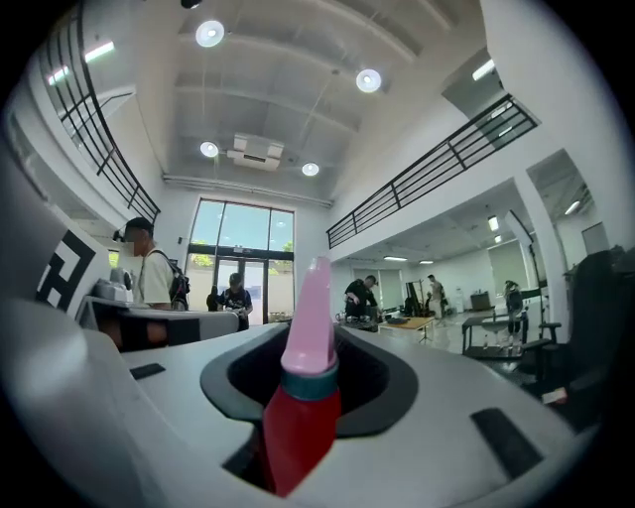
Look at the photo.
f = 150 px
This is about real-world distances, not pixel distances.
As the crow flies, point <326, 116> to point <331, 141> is 74 centimetres.
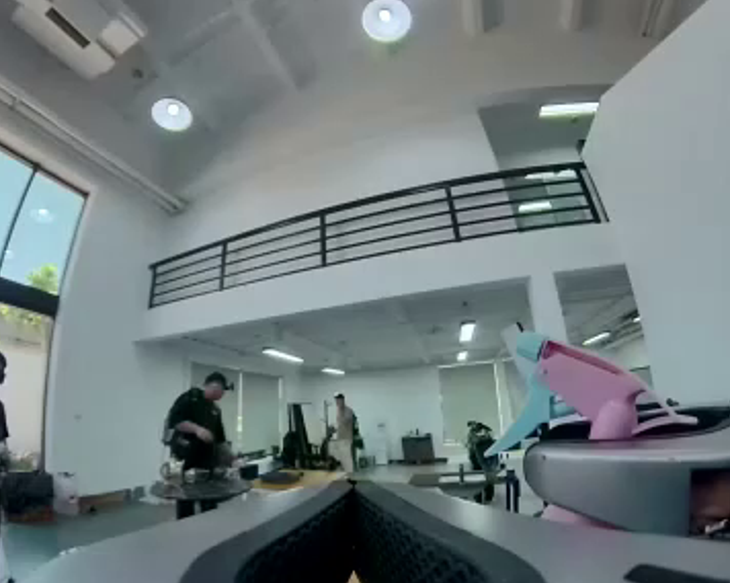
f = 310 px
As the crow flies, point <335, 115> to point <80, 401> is 445 centimetres.
